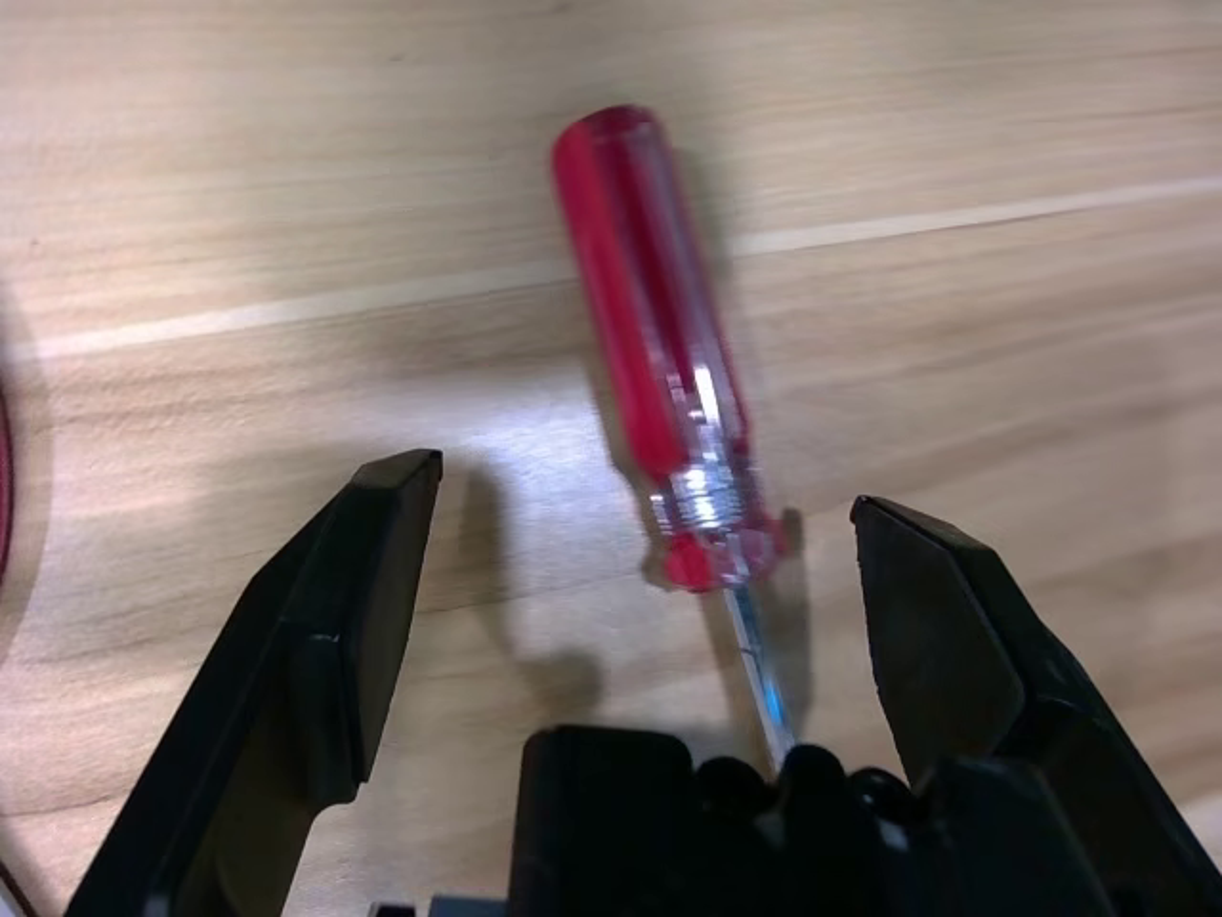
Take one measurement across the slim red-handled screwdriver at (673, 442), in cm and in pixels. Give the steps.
Real span ≈ 2.0 cm
Opposite edges: (632, 454), (748, 422)
Apparent span = √((748 − 632)² + (454 − 422)²) = 120 px
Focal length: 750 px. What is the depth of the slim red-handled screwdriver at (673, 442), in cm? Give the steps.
Distance from the camera = focal length × real span / apparent span = 750 × 2.0 / 120 = 12.5 cm
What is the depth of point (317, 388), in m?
0.132
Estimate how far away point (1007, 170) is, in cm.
15.7
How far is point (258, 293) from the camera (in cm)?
13.2
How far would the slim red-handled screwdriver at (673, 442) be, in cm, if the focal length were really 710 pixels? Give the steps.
Distance from the camera = focal length × real span / apparent span = 710 × 2.0 / 120 = 11.8 cm
